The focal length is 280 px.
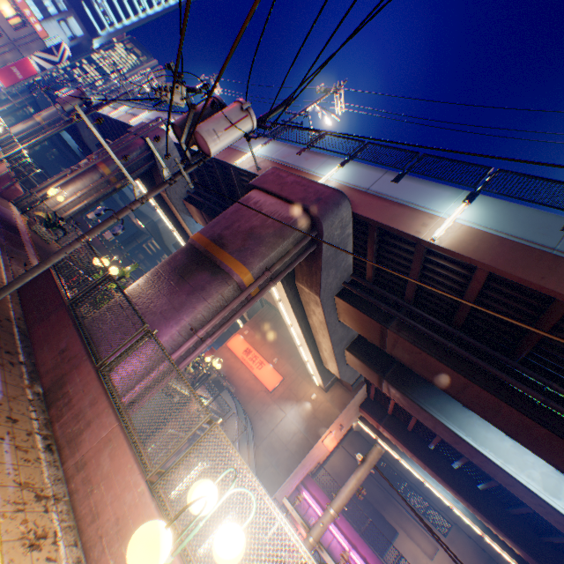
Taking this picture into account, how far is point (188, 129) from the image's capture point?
25.0 feet

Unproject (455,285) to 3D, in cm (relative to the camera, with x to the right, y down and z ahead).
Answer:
(554, 13, 902)

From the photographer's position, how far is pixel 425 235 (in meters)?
8.49

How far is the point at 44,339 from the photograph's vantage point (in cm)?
638

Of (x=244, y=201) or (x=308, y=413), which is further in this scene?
(x=308, y=413)

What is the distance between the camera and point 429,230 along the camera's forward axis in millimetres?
8570

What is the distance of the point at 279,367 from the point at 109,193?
59.8 feet

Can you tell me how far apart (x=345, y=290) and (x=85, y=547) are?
412 inches

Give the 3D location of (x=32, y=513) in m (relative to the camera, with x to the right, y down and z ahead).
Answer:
(-3.17, 2.93, 3.58)

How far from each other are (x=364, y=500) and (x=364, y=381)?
26.4 meters

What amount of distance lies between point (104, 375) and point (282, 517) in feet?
13.2

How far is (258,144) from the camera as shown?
14.9 metres

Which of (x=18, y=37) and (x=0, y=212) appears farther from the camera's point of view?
(x=18, y=37)

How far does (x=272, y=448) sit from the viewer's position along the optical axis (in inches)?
826

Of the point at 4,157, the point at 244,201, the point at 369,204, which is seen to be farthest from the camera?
the point at 4,157

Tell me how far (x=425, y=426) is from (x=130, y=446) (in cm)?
2205

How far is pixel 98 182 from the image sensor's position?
1658cm

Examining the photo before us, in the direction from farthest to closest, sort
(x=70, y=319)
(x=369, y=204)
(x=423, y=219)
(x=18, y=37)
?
(x=18, y=37), (x=369, y=204), (x=423, y=219), (x=70, y=319)

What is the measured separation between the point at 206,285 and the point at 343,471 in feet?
138

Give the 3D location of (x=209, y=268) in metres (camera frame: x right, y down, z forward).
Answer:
(-2.31, -0.43, 8.95)

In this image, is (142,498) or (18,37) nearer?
(142,498)

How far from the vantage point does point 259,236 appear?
920cm

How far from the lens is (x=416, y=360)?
10688 millimetres
